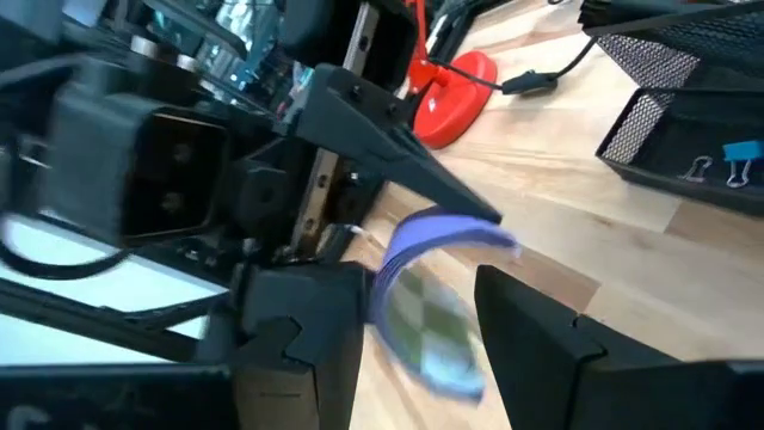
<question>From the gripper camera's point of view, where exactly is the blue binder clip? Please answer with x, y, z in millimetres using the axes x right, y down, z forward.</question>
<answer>(200, -37, 216)</answer>
